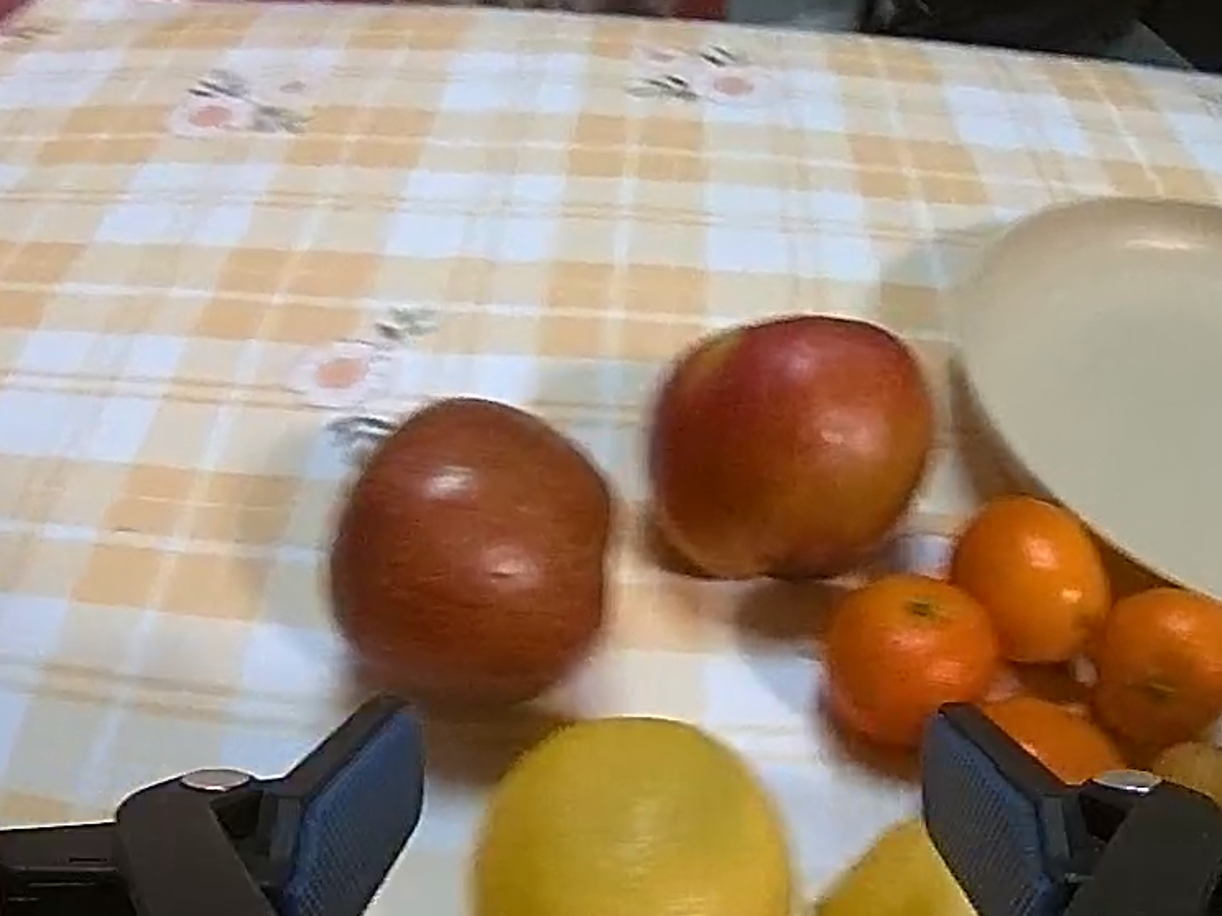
A lid slides in horizontally and hides the lemon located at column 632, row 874 only after hiding the orange fruit located at column 907, row 643. From which side of the image does it enter: right or left?
[A] right [B] left
A

From the camera's view, which way should the orange fruit located at column 907, row 643 not be slid if it is meant to get closer to the lemon sideways: left or right?
[A] right [B] left
A

A horizontal line sweeps up the photo from the bottom edge. Which of the lemon or the red apple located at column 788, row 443 does it touch first?
[A] the red apple [B] the lemon
B

